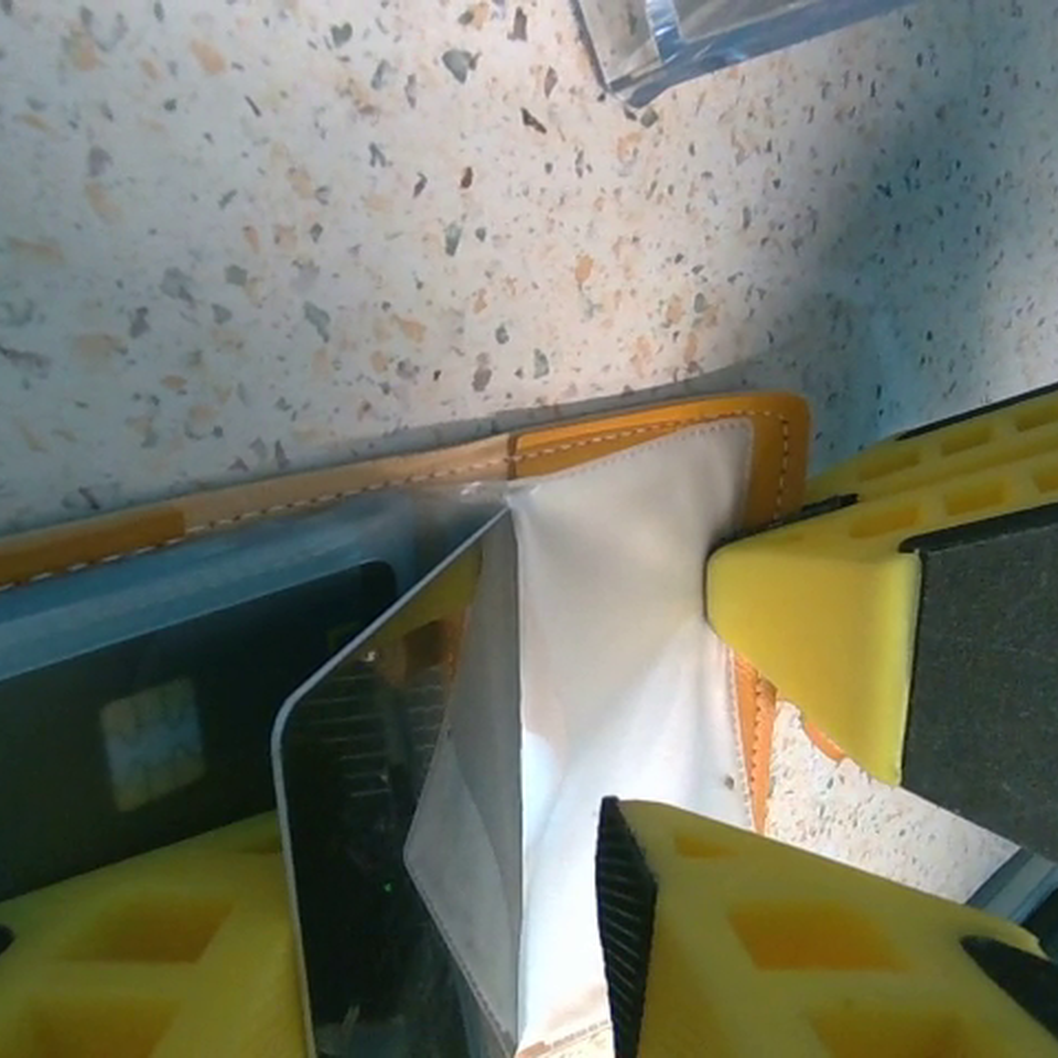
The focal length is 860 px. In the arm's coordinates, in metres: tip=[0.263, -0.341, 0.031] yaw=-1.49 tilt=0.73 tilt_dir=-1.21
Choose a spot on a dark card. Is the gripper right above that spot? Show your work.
Dark card: pixel (355, 849)
Where the gripper would land: (446, 817)
Offset right in the image ≈ -0.016 m
Offset up in the image ≈ 0.006 m (measured parallel to the ground, though from here the point appears below the landing spot)
Image right, in the arm's axes = (cos(yaw), sin(yaw)) = (cos(-1.49), sin(-1.49)) = (0.081, -0.997)
Image up, in the arm's axes = (-sin(yaw), cos(yaw)) = (0.997, 0.081)
Move = offset right × image right + offset up × image up = -0.016 × (0.081, -0.997) + 0.006 × (0.997, 0.081) = (0.005, 0.016) m
New position = tip + move = (0.263, -0.341) + (0.005, 0.016) = (0.268, -0.325) m
Distance to move = √(0.005² + 0.016²) = 0.017 m
Lined up (within 0.02 m)? 0.017 < 0.02, so yes
